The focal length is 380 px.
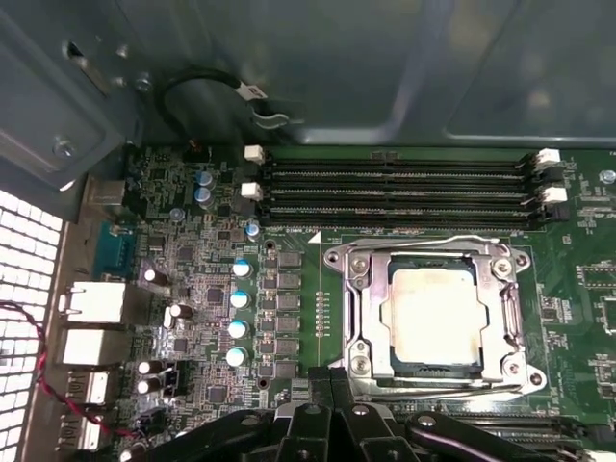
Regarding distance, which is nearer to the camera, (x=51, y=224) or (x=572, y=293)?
(x=51, y=224)

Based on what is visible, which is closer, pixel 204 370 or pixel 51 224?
pixel 51 224

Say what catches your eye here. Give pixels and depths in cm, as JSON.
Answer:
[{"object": "green motherboard", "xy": [577, 279], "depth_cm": 18.7}, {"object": "pale silvery square cpu", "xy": [433, 315], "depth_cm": 17.6}]

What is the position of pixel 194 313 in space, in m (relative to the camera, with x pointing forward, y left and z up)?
(0.186, 0.054, -0.038)

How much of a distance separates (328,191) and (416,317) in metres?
0.077

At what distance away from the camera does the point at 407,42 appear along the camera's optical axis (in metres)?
0.141

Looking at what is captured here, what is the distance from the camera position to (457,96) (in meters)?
0.170

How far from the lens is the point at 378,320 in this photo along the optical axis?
178mm

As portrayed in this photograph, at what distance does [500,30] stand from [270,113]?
0.337 ft

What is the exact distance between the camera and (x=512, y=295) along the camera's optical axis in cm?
17.9

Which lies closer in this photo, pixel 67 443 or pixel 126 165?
pixel 67 443

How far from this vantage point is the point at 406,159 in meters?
0.204

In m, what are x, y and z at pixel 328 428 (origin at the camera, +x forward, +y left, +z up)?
(0.098, -0.006, -0.050)

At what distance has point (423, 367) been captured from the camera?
0.567 ft

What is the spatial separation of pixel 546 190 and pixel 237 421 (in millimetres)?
172

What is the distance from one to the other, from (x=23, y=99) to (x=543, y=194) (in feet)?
0.704

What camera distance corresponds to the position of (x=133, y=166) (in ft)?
0.674

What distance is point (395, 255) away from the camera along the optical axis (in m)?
0.188
